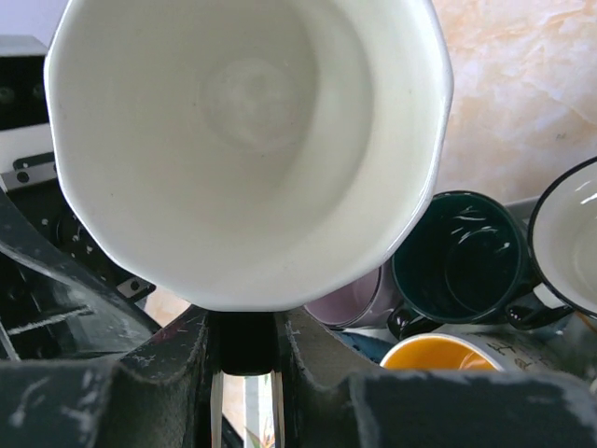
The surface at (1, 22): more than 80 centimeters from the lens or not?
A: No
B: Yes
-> A
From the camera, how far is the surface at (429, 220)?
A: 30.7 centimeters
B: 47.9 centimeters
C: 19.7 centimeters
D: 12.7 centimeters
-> A
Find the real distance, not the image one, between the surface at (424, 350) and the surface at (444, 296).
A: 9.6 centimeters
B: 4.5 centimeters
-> A
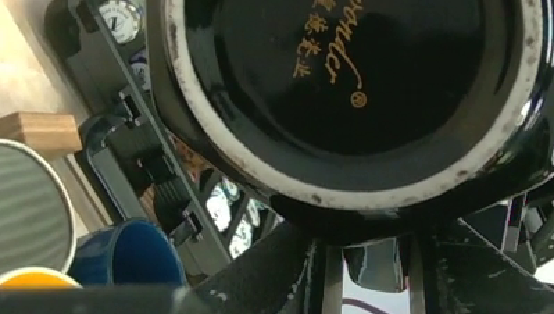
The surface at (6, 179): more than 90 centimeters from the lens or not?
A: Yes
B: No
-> B
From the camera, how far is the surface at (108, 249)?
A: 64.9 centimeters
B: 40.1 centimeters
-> B
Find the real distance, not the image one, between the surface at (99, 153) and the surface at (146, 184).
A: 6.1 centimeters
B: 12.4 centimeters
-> A
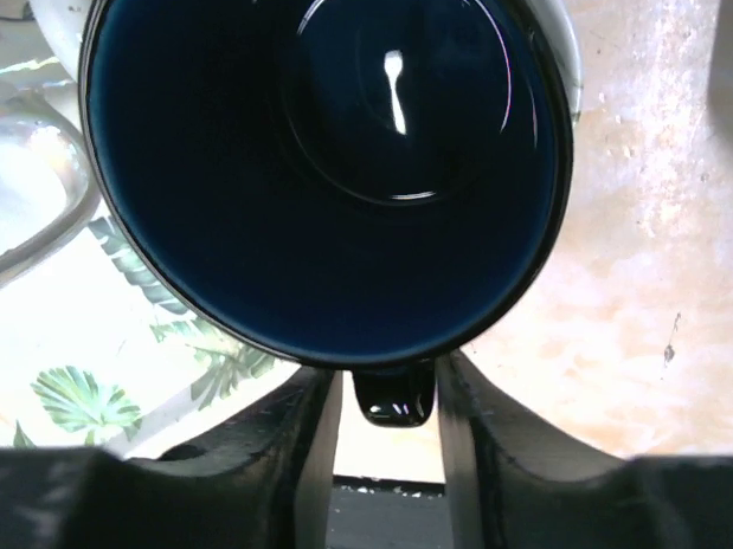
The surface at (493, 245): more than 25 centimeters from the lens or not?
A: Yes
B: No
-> B
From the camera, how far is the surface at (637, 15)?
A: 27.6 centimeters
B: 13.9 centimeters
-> B
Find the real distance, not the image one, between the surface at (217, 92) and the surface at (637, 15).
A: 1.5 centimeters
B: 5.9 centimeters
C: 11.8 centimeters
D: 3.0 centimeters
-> C
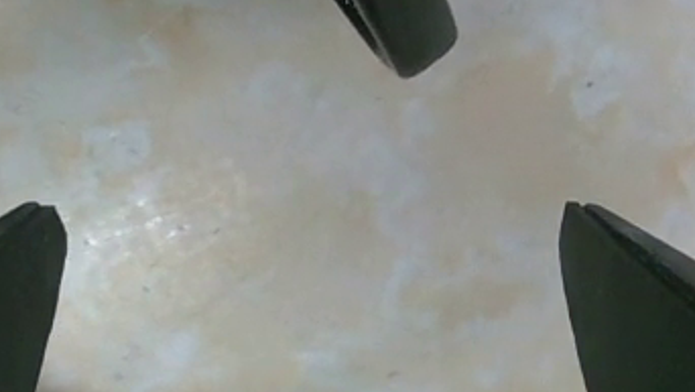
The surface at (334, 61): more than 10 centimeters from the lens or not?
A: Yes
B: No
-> A
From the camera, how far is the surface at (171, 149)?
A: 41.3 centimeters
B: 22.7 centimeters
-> B
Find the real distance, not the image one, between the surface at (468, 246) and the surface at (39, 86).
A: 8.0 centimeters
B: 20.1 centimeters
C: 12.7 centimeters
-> C
